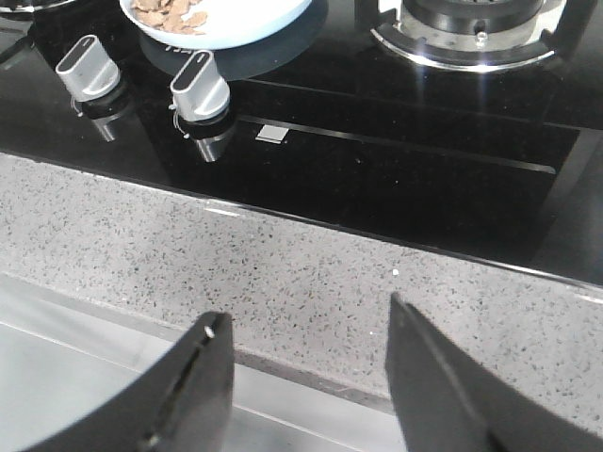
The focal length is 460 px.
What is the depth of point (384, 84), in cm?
34.5
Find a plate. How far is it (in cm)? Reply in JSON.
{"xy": [237, 23], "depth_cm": 40.0}
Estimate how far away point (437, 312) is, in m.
0.254
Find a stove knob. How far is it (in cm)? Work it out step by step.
Location: (87, 70)
Edges: (66, 85), (108, 56)
Apparent span = sqrt((108 - 66)**2 + (85 - 56)**2) = 51 px
Physical span ~ 4.0 cm
Distance = focal length * physical span / apparent span = 460 * 4.0 / 51 = 36.1 cm
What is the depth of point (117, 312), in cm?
28.1
